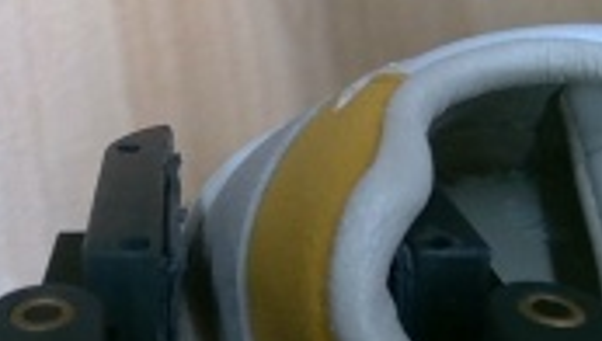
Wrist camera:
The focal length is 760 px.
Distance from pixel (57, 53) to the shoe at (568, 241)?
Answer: 0.100 meters
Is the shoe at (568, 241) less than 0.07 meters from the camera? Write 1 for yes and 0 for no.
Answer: 0
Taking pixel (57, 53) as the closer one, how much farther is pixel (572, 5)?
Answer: 0.028 meters
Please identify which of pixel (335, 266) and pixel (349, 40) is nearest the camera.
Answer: pixel (335, 266)
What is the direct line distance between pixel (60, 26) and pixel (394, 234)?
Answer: 0.099 meters
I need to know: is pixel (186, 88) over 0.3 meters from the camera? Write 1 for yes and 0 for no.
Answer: 0
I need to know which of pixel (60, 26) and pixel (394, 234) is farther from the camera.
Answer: pixel (60, 26)
